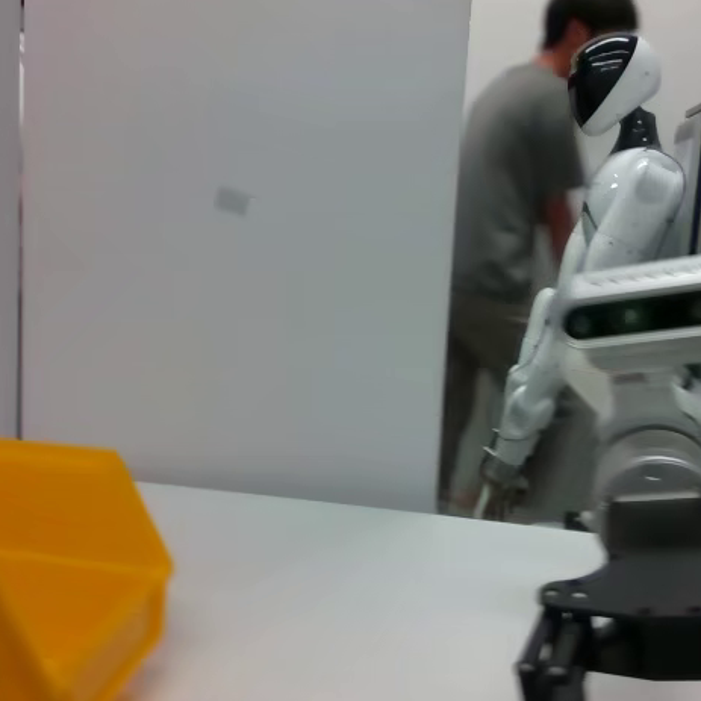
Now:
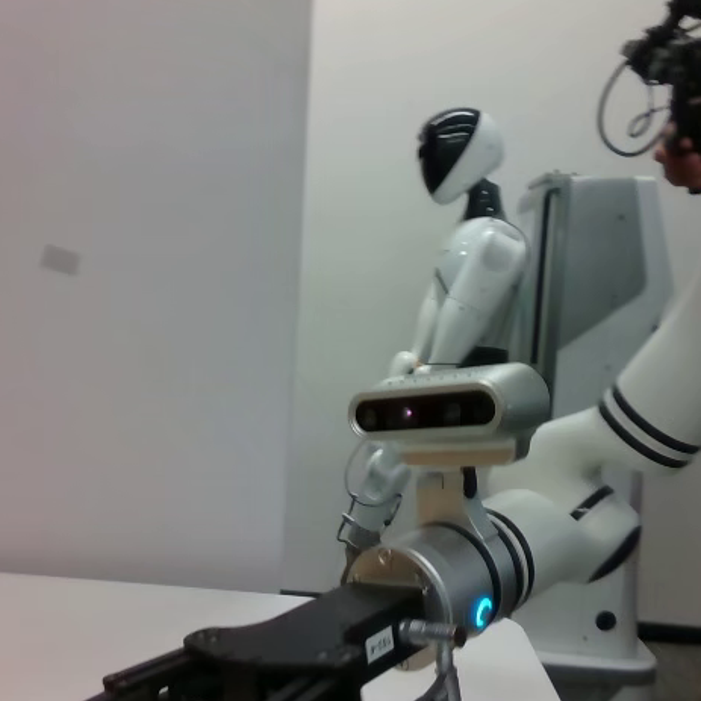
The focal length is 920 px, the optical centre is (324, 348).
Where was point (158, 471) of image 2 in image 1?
[321, 399]
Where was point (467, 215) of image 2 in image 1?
[619, 146]
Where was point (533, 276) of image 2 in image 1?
[690, 209]
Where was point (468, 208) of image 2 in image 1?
[621, 138]
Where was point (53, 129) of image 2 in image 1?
[225, 79]
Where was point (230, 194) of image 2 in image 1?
[390, 136]
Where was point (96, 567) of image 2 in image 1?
[266, 484]
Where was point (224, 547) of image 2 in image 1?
[383, 470]
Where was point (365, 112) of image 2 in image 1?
[512, 42]
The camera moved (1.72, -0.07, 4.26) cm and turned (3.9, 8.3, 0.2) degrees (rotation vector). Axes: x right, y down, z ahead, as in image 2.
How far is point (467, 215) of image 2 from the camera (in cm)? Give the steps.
Match in image 1: (619, 146)
Lens distortion: small
With the camera's turn undone = (619, 146) rotated by (-3.9, -8.3, -0.2) degrees = (474, 216)
Disparity in x = 474 - 467 = 7 px, too small to triangulate
Depth by eye ~ 205.4 cm
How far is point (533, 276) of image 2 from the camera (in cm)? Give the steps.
Match in image 1: (690, 209)
Lens distortion: small
With the camera's turn undone = (690, 209) rotated by (-3.9, -8.3, -0.2) degrees = (541, 276)
Disparity in x = 541 - 533 = 8 px, too small to triangulate
Depth by eye ~ 196.7 cm
